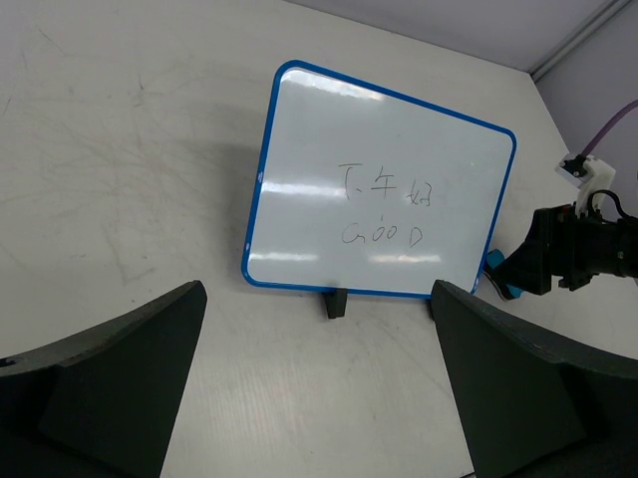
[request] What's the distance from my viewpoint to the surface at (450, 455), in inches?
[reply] 16.7 inches.
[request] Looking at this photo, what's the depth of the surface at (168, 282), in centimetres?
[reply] 37.1 centimetres.
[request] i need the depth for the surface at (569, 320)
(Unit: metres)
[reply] 0.607 metres.
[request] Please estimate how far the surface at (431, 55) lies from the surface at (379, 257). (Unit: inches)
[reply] 20.8 inches.
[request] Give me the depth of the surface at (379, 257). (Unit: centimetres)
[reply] 42.5 centimetres.
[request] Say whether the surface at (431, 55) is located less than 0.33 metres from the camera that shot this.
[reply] No.
